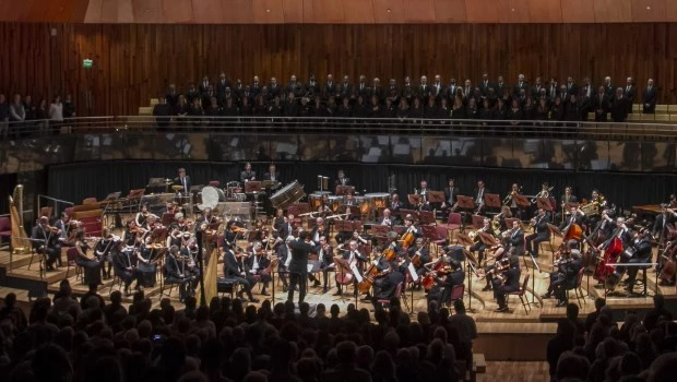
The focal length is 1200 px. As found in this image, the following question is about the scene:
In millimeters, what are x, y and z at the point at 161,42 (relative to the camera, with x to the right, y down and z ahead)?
(-4173, -3506, 28250)

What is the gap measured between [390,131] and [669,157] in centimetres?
576

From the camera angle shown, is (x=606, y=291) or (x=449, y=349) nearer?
(x=449, y=349)

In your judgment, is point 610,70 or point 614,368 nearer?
point 614,368

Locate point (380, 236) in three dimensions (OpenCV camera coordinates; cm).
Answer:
(67, 72, 1909)

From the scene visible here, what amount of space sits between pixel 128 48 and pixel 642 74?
461 inches

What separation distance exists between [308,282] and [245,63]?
10.3 meters

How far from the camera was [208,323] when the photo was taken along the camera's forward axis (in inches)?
400

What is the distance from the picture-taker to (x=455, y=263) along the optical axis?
16953mm

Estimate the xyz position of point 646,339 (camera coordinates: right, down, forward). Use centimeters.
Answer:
(230, 111, 895)

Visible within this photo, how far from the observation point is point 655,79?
25797 mm

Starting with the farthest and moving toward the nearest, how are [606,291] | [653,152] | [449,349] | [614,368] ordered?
[653,152] → [606,291] → [449,349] → [614,368]

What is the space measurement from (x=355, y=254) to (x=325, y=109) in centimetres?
790

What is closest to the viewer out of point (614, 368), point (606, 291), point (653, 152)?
point (614, 368)

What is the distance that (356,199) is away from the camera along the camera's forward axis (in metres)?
22.0

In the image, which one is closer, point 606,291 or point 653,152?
point 606,291

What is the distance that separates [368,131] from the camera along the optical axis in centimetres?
2505

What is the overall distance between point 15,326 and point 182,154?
50.2 ft

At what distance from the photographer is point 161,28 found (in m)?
28.2

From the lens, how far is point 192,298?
11883mm

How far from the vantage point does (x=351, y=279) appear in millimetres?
17891

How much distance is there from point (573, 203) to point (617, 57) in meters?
6.72

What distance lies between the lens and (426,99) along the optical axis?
975 inches
